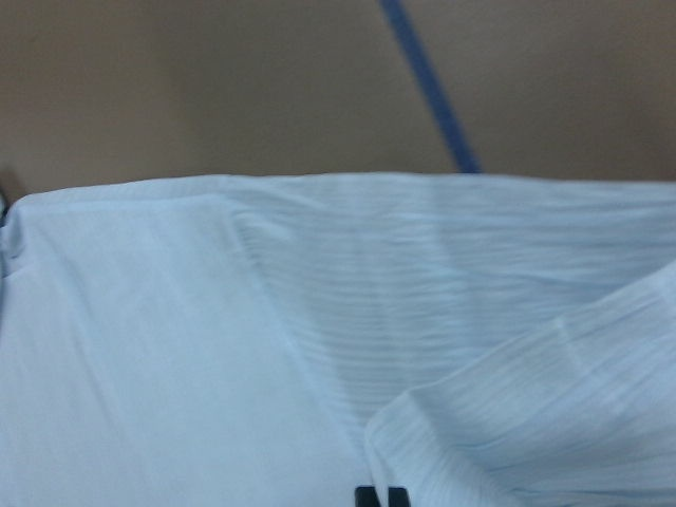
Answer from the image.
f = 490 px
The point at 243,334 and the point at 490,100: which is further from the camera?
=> The farther one is the point at 243,334.
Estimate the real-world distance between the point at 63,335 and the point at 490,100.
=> ~29.7 centimetres
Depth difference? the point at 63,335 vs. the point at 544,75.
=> Something like 8.8 centimetres.
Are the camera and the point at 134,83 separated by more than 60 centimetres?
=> no
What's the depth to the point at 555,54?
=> Close to 23.0 centimetres.
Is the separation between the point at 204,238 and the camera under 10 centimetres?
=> no
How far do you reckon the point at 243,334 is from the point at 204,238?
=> approx 6.1 centimetres
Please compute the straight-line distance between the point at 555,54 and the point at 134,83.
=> I get 23.9 centimetres.
